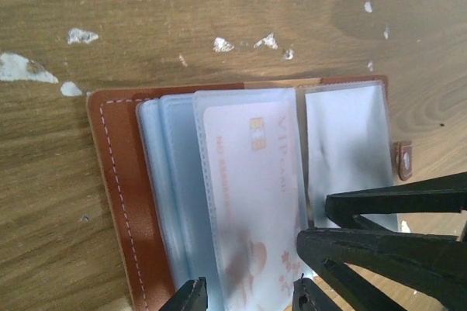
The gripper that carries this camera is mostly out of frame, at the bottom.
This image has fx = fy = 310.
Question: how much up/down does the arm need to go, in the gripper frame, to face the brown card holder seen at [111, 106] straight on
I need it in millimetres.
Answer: up 55

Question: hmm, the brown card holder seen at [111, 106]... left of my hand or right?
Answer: left

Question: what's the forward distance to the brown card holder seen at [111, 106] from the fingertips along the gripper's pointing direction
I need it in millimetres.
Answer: 25

